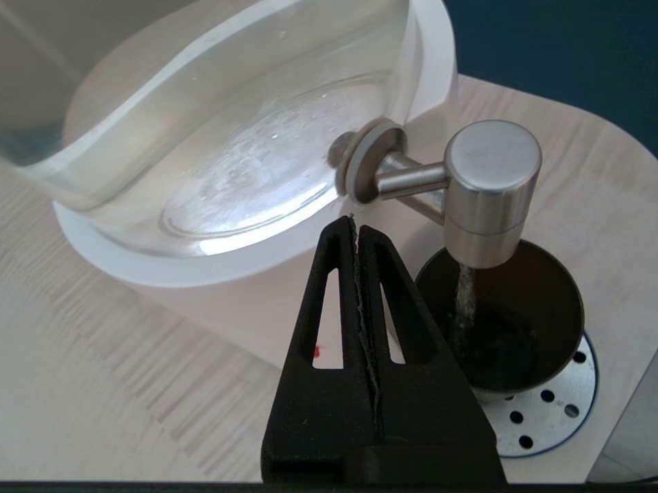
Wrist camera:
Operator: Which has the lower depth value, point column 0, row 437 or the brushed-steel dispenser tap seen at column 484, row 191? Reply in plain English.
Robot: Weighing point column 0, row 437 against the brushed-steel dispenser tap seen at column 484, row 191 for camera distance, the nearer is the brushed-steel dispenser tap seen at column 484, row 191.
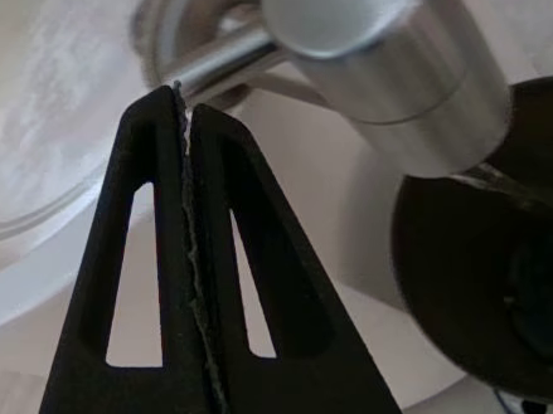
Operator: Which has the lower depth value, point column 280, row 32 or point column 407, row 358? Reply in plain English.
Robot: Weighing point column 280, row 32 against point column 407, row 358 for camera distance, the nearer is point column 280, row 32.
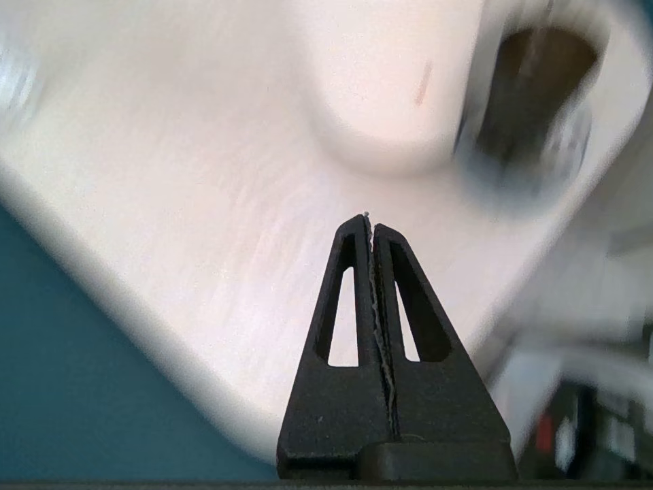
Operator: Which has the lower depth value, the cup seen at column 522, row 102 or point column 171, row 130? Reply in plain English.
Robot: Weighing the cup seen at column 522, row 102 against point column 171, row 130 for camera distance, the nearer is the cup seen at column 522, row 102.
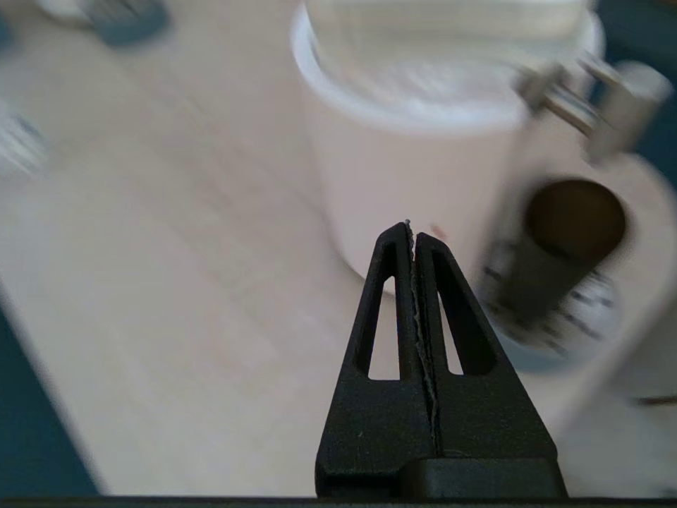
Operator: Which has the lower depth value, point column 197, row 204 or point column 234, row 300? Reply in plain English.
Robot: Weighing point column 197, row 204 against point column 234, row 300 for camera distance, the nearer is point column 234, row 300.
